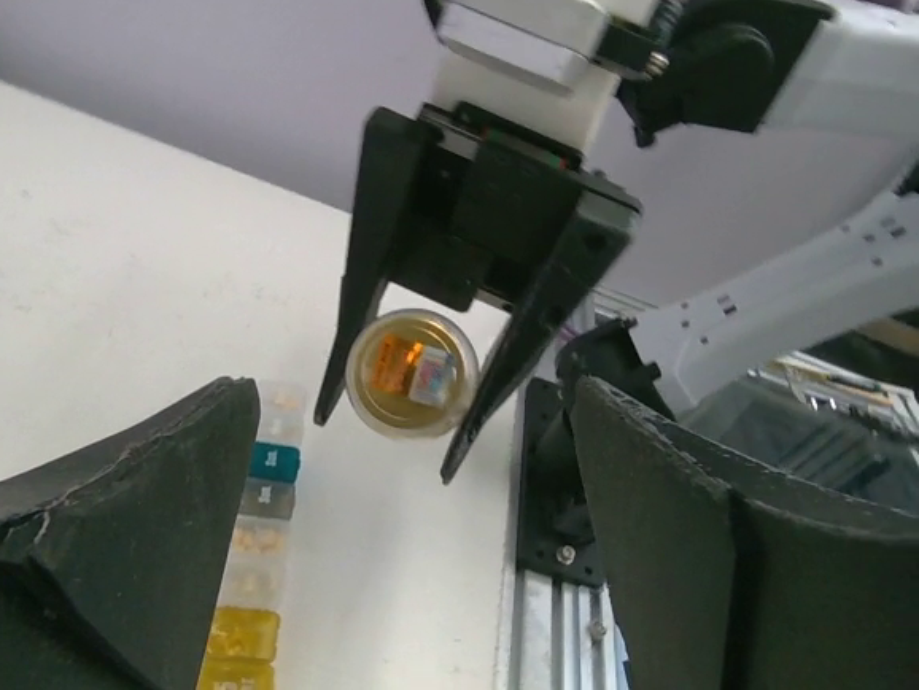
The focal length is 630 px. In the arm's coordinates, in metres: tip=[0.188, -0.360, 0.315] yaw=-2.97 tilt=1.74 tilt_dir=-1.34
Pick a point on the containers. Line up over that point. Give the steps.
Containers: at (264, 523)
Spot straight below the gripper: below the image
Gap right in the image ≈ -0.015 m
Gap up in the image ≈ 0.115 m
Image right, in the arm's axes = (cos(yaw), sin(yaw)) = (cos(-2.97), sin(-2.97)) = (-0.985, -0.171)
Image up, in the arm's axes = (-sin(yaw), cos(yaw)) = (0.171, -0.985)
Move = gap right * image right + gap up * image up = -0.015 * (-0.985, -0.171) + 0.115 * (0.171, -0.985) = (0.034, -0.111) m
New position = tip + move = (0.188, -0.360) + (0.034, -0.111) = (0.222, -0.471) m
Distance to move = sqrt(0.034^2 + (-0.111)^2) = 0.116 m
Lined up before the move (within 0.02 m)? 0.116 >= 0.02, so no
